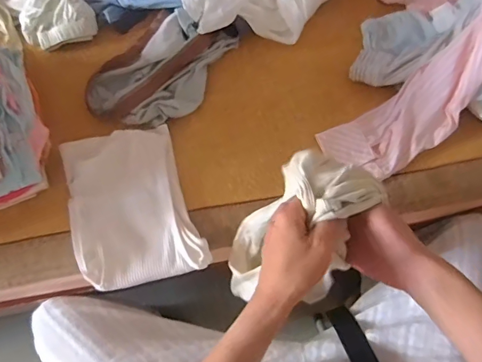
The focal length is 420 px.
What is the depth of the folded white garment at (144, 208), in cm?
58.9
